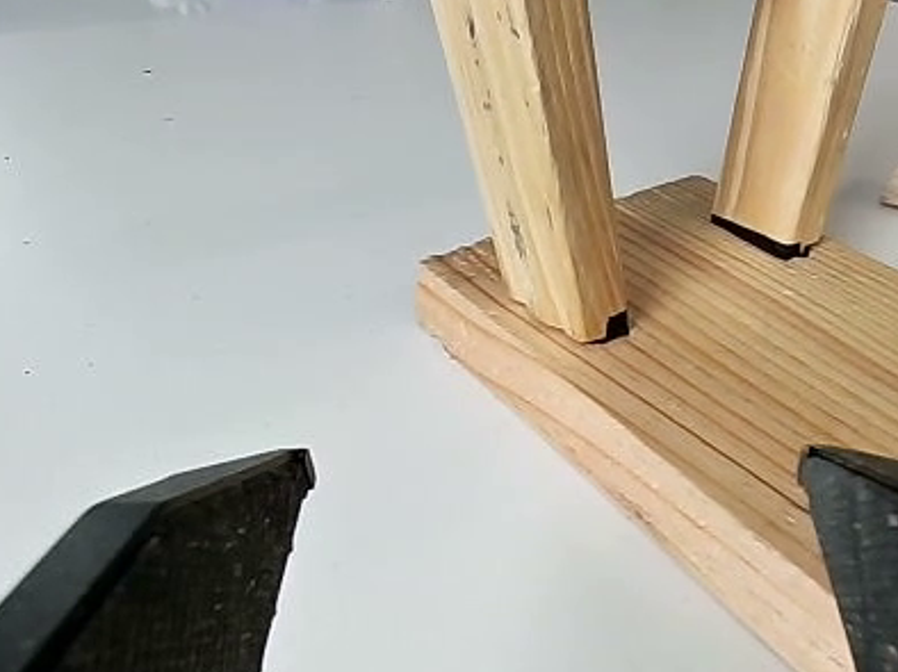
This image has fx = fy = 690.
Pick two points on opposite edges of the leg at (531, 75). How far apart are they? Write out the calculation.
True span ≈ 3.8 cm
Opposite edges: (458, 94), (593, 61)
Span in the image = √((593 − 458)² + (94 − 61)²) = 139 px
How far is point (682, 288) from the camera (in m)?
0.23
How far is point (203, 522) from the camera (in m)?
0.07
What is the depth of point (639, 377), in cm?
19.6
